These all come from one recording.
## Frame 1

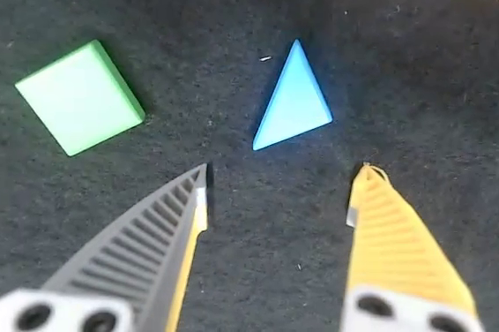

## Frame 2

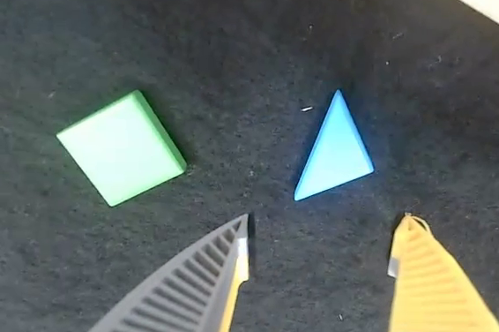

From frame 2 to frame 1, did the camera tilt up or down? Down.
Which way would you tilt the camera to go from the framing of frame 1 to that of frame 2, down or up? Up.
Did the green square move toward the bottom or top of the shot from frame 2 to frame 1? Top.
